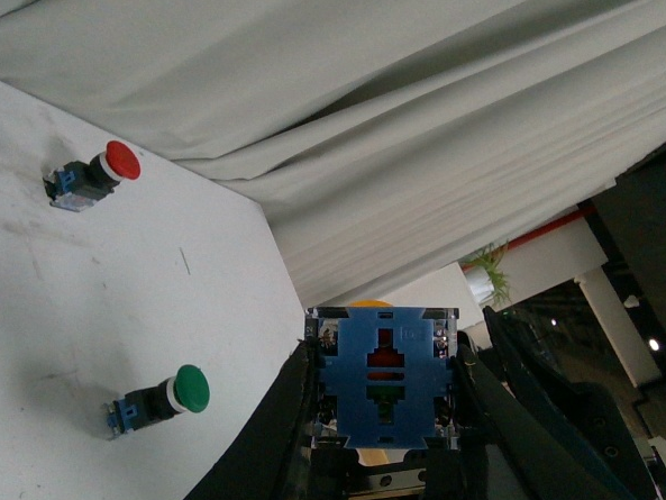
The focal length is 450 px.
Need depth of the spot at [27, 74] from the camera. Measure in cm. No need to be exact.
40cm
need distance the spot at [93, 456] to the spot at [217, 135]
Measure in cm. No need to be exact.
40cm
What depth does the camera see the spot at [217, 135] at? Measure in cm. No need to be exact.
59cm
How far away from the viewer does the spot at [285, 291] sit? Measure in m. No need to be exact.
0.86m
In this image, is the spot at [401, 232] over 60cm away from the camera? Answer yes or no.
yes
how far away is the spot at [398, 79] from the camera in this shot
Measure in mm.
626mm
